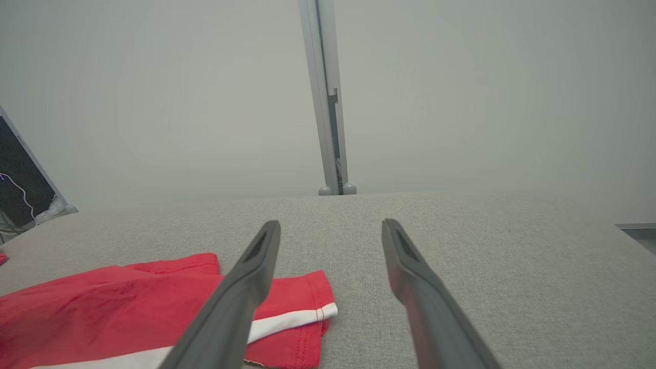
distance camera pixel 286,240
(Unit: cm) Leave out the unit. 33.8
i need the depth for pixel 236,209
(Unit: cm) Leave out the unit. 44.3
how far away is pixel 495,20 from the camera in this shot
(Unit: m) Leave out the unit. 0.507
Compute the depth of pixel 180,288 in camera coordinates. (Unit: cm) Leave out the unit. 23.1
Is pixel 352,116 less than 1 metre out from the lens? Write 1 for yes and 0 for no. 1
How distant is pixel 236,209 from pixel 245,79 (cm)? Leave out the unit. 37.0
